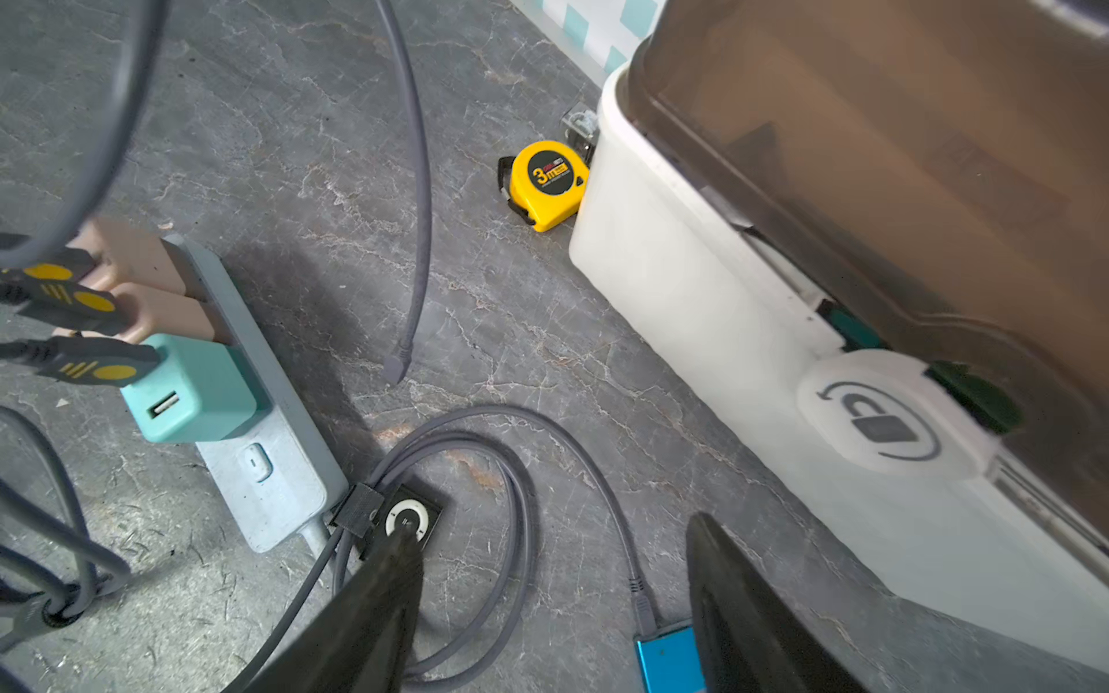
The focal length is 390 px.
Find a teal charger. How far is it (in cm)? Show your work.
Position in the image: (190, 402)
Edges: (154, 335), (213, 441)
Apparent span = √((213 - 154)² + (441 - 335)²) = 121 px
Real span ≈ 5.1 cm
Depth = focal length × real span / apparent span = 390 × 5.1 / 121 = 16.4 cm
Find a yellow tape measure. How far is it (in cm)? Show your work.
Position in the image: (549, 171)
Edges: (527, 147), (566, 219)
Apparent span = √((566 - 527)² + (219 - 147)²) = 82 px
Real span ≈ 5.8 cm
Depth = focal length × real span / apparent span = 390 × 5.8 / 82 = 27.6 cm
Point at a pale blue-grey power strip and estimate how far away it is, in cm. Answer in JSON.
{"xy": [279, 477], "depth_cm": 20.1}
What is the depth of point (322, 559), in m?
0.195
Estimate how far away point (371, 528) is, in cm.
21.1
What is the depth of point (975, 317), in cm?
11.6
